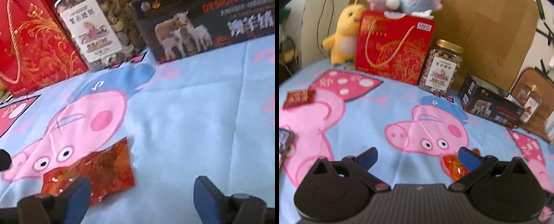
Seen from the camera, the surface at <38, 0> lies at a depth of 406 millimeters.
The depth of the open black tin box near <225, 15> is 291 millimeters.
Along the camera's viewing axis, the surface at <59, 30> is 435 millimeters out.
